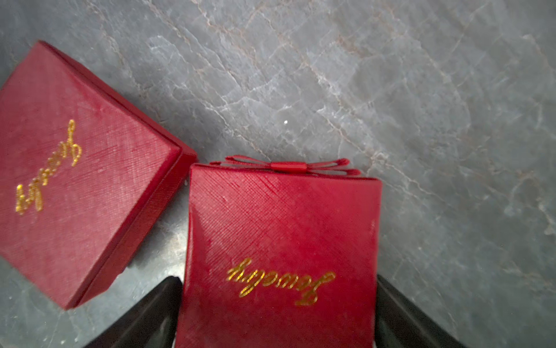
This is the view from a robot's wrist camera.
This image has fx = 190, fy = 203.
- I need to know whether the bow-topped box seen at (x=281, y=283) is less than 0.03 m from the hand's fingertips. Reply YES or NO.
- YES
